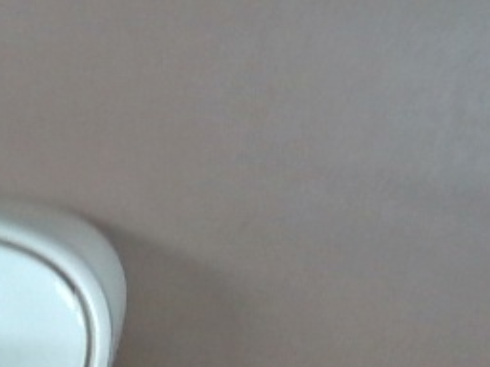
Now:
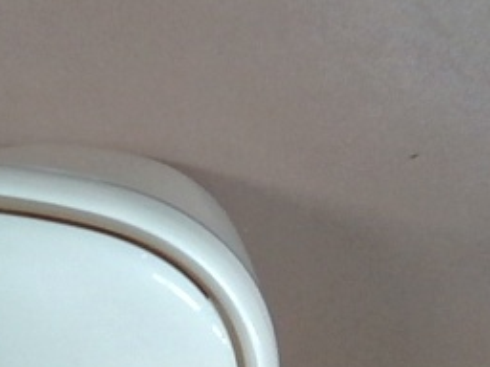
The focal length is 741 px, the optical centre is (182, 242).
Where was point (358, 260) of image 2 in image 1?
[205, 292]
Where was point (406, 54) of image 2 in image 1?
[242, 162]
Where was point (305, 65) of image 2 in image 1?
[177, 163]
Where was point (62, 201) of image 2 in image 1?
[4, 233]
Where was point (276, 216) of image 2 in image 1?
[153, 258]
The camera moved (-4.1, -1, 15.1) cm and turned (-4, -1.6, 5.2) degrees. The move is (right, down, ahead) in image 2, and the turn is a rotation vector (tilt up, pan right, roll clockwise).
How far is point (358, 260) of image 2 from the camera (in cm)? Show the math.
Same point in image 1: (205, 292)
Lens distortion: small
Without the rotation = (205, 292) rotated by (4, 1.6, -5.2) degrees = (228, 237)
Disparity in x = 228 - 358 = -130 px
Pixels from centre = 228 - 182 = 46 px
Depth = (focal length * move right - pixels from centre * move ahead) / disparity = (741 * (-4.1) - 46 * 15.1) / (-130) = (-3038.1 - 694.6) / (-130) = -3732.7 / (-130) = 28.7 cm
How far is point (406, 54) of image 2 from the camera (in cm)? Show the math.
Same point in image 1: (242, 162)
Lens distortion: small
Without the rotation = (242, 162) rotated by (4, 1.6, -5.2) degrees = (254, 103)
Disparity in x = 254 - 406 = -152 px
Pixels from centre = 254 - 182 = 72 px
Depth = (focal length * move right - pixels from centre * move ahead) / disparity = (741 * (-4.1) - 72 * 15.1) / (-152) = (-3038.1 - 1087.2) / (-152) = -4125.3 / (-152) = 27.1 cm
